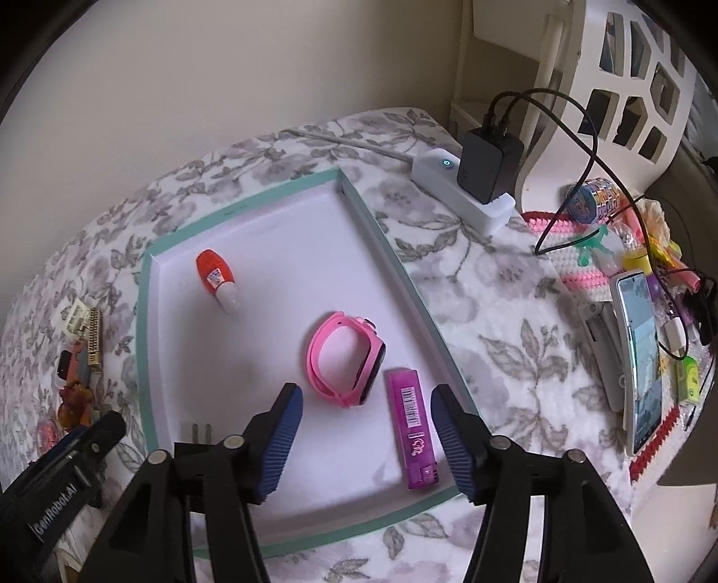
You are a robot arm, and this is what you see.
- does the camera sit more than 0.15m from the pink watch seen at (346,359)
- Yep.
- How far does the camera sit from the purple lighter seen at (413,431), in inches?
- The depth is 6.5in.
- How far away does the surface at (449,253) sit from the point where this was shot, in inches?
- Maybe 9.4in.
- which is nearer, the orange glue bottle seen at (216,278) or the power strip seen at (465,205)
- The orange glue bottle is nearer.
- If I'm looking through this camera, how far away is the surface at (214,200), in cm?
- Maybe 29.0cm.
